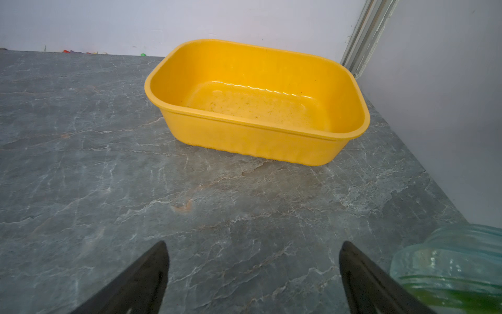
Operator: Approach-axis distance from fingertips to the yellow storage box @ (246, 99), please. No need to be exact.
Robot: about 0.23 m
Operator: Gripper needs to go left or right to reach the yellow storage box @ (246, 99)?
Robot: left
Operator: To aim straight at the yellow storage box @ (246, 99), how far up or down in the gripper's frame should the gripper travel? No need to be exact.
Robot: 0.03 m up
